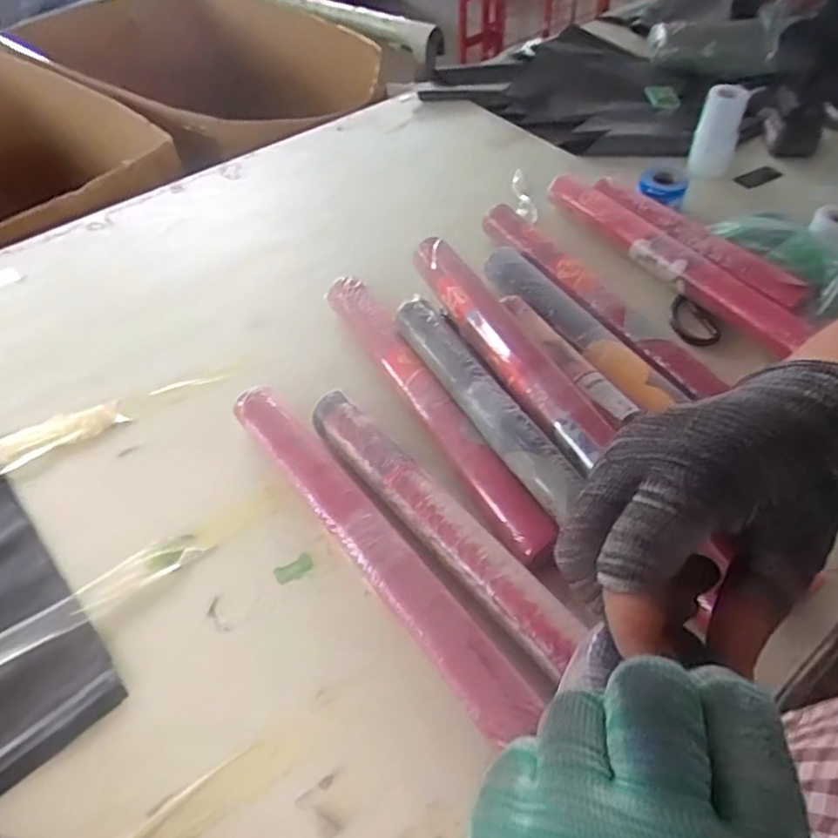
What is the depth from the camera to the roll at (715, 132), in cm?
105.9
